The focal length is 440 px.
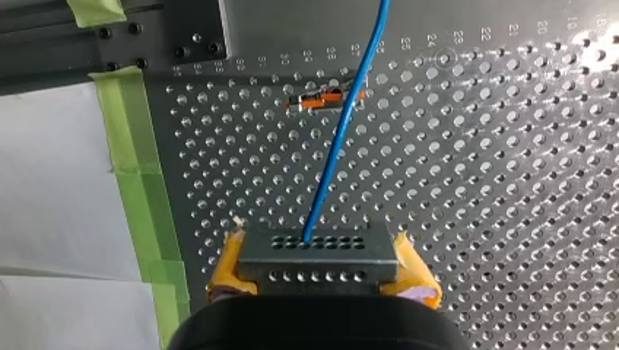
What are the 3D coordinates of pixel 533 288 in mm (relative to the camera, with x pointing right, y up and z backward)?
(195, -89, -388)

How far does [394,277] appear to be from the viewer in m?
0.12

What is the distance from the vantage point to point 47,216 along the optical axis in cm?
47.0

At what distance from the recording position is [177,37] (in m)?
0.38

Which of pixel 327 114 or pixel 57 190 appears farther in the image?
pixel 57 190

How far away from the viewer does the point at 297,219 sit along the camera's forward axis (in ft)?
1.35

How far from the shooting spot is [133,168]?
430 mm

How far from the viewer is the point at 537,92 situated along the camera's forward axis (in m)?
0.34

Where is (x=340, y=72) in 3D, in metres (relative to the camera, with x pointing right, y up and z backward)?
(0.025, 0.096, -0.368)

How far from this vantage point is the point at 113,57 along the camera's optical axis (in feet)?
1.32

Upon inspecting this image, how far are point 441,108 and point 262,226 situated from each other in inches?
7.66

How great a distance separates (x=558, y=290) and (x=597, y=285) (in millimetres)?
31

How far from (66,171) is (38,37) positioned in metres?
0.13

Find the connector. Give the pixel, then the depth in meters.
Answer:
[330, 99], 0.215 meters

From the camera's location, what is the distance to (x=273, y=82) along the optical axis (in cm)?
38.0

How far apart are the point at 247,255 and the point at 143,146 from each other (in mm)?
335

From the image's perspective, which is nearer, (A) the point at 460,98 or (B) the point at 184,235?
(A) the point at 460,98
